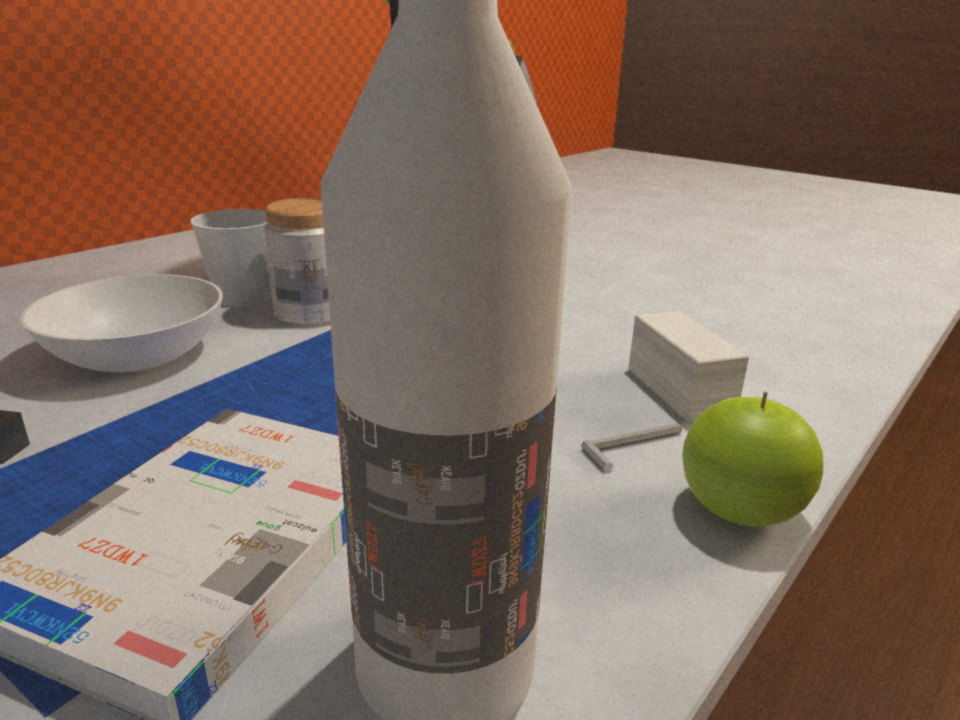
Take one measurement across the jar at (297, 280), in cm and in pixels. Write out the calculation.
Physical size ≈ 12.6 cm
Endpoints: (291, 199), (301, 325)
Size in the image = sqrt((301 - 291)^2 + (325 - 199)^2) = 126 px
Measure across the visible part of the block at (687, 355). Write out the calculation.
Physical size ≈ 6.8 cm
Endpoints: (660, 397), (705, 329)
Size in the image = sqrt((705 - 660)^2 + (397 - 329)^2) = 82 px
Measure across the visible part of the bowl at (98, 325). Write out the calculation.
Physical size ≈ 15.4 cm
Endpoints: (26, 329), (214, 319)
Size in the image = sqrt((214 - 26)^2 + (329 - 319)^2) = 188 px
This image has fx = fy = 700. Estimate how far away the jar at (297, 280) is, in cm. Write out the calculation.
Depth = focal length * physical size / size in the image = 700 * 12.6 / 126 = 70.0 cm
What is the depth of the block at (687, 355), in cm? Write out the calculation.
Depth = focal length * physical size / size in the image = 700 * 6.8 / 82 = 58.0 cm
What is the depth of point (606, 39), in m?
1.726
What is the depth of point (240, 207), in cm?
109.8
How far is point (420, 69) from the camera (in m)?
0.211
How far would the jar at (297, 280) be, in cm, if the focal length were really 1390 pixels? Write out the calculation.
Depth = focal length * physical size / size in the image = 1390 * 12.6 / 126 = 139.0 cm
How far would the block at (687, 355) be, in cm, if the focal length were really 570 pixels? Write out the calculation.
Depth = focal length * physical size / size in the image = 570 * 6.8 / 82 = 47.3 cm
